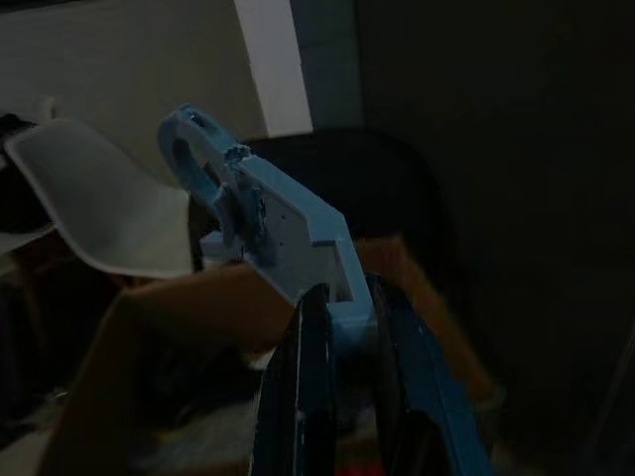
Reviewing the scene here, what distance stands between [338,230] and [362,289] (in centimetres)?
2.5

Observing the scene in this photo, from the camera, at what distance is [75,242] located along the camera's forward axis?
3.383ft

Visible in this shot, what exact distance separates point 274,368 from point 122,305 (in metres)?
0.643

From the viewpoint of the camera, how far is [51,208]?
100.8 centimetres

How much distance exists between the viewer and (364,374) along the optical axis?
0.087m

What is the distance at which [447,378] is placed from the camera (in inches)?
2.90

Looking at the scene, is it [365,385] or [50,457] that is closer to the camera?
[365,385]

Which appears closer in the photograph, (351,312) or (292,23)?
(351,312)

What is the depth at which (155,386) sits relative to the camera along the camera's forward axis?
63.3 cm

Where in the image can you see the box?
(169, 298)

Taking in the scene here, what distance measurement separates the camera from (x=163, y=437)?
0.550 metres

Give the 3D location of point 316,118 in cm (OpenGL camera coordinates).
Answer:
(-0.1, 19.0, -69.3)

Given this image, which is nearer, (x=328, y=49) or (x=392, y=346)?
(x=392, y=346)

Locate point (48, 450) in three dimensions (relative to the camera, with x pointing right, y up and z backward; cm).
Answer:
(-27.4, -22.6, -41.9)

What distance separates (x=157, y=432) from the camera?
0.568m

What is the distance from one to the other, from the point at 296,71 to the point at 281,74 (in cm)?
4.3

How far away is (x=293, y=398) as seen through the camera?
68mm

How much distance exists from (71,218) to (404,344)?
1172mm
